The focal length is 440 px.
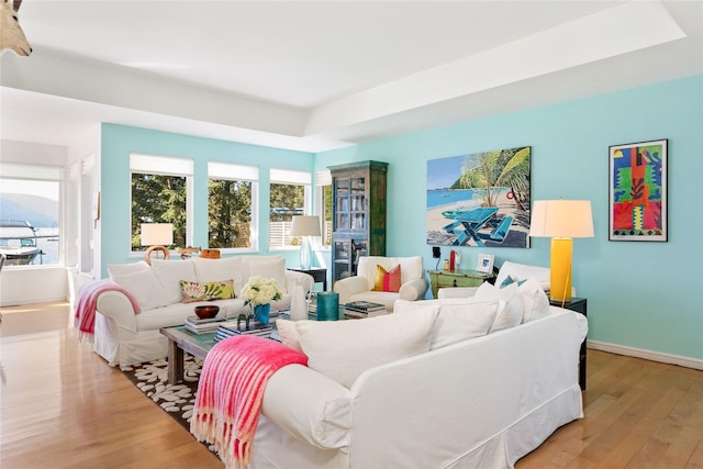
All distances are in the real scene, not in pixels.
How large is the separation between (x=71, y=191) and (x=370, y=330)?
7372 millimetres

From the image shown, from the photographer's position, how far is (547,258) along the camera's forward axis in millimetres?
4660

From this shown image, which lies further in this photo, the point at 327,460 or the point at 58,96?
the point at 58,96

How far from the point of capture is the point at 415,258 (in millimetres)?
5344

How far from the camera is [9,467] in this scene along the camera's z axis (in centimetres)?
218

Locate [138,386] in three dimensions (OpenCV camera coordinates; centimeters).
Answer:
(-160, 114, 329)

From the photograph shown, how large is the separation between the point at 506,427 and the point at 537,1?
288cm

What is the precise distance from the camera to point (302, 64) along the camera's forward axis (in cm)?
439

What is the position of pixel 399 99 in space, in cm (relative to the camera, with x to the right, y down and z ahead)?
(53, -151, 488)

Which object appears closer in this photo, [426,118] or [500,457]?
[500,457]

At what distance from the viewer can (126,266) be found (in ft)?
13.8

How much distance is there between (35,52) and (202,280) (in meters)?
2.65

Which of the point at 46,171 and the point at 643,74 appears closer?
the point at 643,74

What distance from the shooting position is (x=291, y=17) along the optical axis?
135 inches

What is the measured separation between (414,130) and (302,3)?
113 inches

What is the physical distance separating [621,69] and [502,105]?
1225 mm

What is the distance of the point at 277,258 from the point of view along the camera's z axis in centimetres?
519

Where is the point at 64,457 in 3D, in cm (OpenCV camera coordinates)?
(-149, 116, 228)

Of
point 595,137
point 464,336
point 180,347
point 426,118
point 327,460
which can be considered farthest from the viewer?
point 426,118

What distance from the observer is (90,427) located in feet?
8.57

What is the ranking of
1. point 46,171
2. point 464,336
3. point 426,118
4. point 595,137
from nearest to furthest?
point 464,336 → point 595,137 → point 426,118 → point 46,171

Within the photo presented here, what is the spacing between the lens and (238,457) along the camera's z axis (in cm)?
175

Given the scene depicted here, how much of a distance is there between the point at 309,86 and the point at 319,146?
6.45 ft
